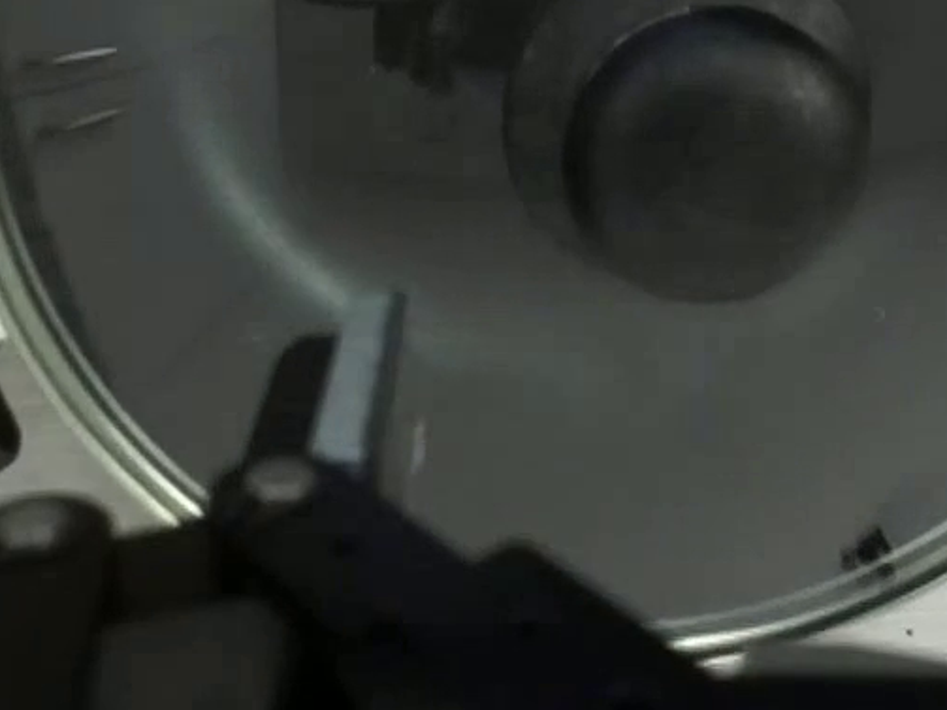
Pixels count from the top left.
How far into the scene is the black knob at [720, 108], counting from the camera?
approx. 202 mm

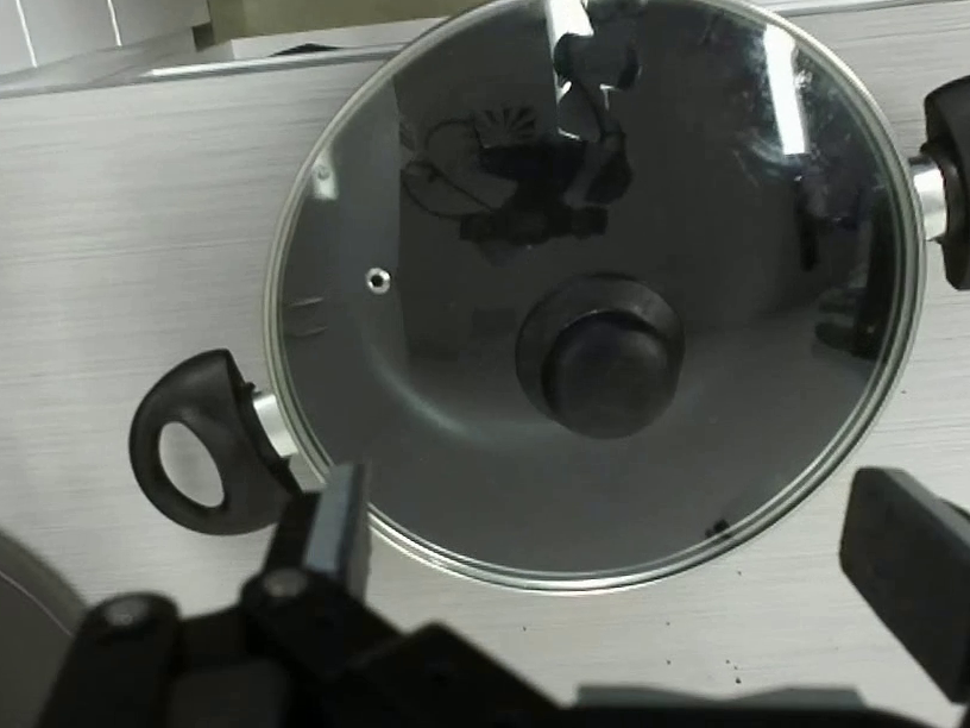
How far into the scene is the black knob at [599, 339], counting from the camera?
approx. 292 mm

